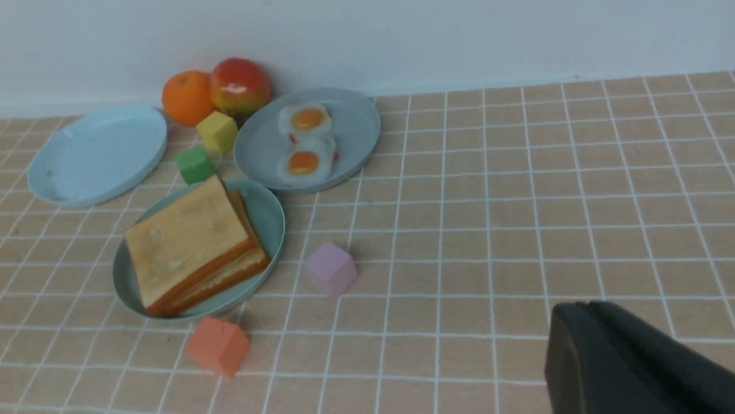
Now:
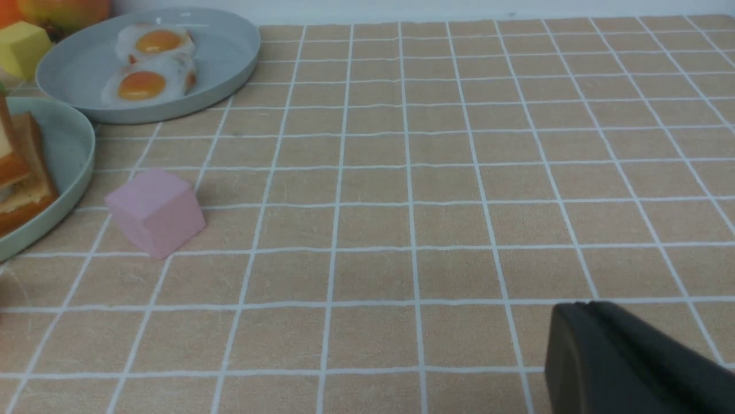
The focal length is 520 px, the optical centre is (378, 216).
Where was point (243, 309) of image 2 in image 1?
[387, 336]
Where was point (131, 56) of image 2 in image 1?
[291, 135]
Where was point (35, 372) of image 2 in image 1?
[277, 371]
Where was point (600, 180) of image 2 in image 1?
[628, 243]
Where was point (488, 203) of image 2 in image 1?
[544, 262]
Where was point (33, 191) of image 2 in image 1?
[254, 254]
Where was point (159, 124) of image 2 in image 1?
[318, 193]
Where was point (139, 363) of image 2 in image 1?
[332, 368]
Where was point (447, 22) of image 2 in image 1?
[522, 87]
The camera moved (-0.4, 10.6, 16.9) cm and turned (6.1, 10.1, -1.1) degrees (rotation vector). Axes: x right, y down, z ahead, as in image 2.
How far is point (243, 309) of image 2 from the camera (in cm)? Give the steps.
In image 1: (387, 336)
Lens distortion: small
Without the rotation = (387, 336) rotated by (-6.1, -10.1, 1.1) degrees = (290, 397)
Disparity in y = 397 - 309 = 88 px
Pixels from centre = 397 - 216 = 181 px
Depth = (focal length * move down - pixels from centre * move ahead) / disparity = (520 * 10.6 - 181 * 16.9) / 88 = (5512 - 3058.9) / 88 = 2453.1 / 88 = 27.9 cm
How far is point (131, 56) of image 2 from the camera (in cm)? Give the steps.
In image 1: (291, 135)
Lens distortion: small
Without the rotation = (291, 135) rotated by (-6.1, -10.1, 1.1) degrees = (195, 186)
Disparity in y = 186 - 56 = 130 px
Pixels from centre = 186 - 216 = -30 px
Depth = (focal length * move down - pixels from centre * move ahead) / disparity = (520 * 10.6 - (-30) * 16.9) / 130 = (5512 - (-507)) / 130 = 6019 / 130 = 46.3 cm
